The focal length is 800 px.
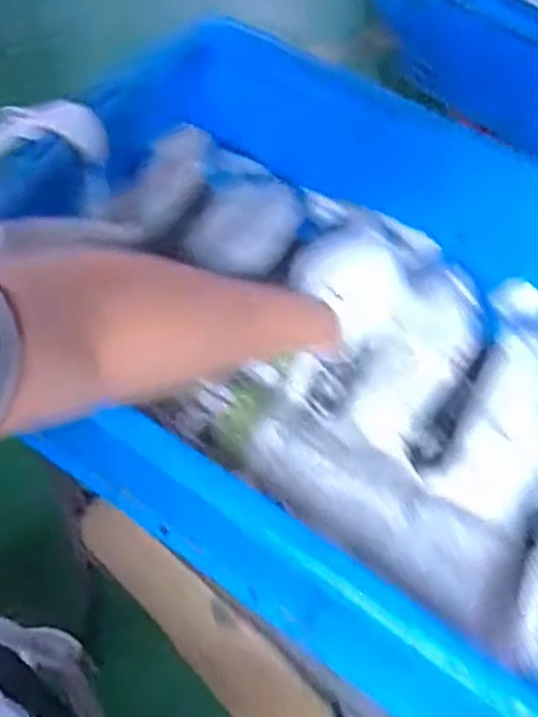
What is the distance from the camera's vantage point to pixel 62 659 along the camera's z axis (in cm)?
97.5

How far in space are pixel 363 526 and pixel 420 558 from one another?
0.041 metres

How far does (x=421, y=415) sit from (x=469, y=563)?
114 millimetres

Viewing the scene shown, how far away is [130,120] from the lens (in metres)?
0.641

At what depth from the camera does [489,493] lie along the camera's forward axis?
57.8cm

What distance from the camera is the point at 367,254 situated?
59.4 cm

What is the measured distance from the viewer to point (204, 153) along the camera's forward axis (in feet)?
2.243

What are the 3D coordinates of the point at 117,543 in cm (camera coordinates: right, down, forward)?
(-15.8, 18.8, 83.8)

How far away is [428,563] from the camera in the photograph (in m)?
0.544

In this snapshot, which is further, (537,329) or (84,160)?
(537,329)

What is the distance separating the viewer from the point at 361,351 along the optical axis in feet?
1.947

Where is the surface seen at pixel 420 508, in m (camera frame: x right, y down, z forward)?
(0.102, 0.100, 0.566)

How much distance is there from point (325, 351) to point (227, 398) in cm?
7.7

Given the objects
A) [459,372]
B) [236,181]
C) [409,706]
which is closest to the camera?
[409,706]

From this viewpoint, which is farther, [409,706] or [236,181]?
[236,181]

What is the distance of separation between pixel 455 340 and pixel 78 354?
0.345 metres

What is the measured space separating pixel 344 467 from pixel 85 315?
254 millimetres

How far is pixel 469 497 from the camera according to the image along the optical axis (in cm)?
57.6

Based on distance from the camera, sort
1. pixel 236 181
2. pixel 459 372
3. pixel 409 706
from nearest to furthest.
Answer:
pixel 409 706 → pixel 459 372 → pixel 236 181

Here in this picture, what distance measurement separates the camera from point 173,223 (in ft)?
2.190

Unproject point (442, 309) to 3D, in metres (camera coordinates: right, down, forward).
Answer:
(0.134, -0.041, 0.631)

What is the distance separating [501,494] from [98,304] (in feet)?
1.097

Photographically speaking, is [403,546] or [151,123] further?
[151,123]
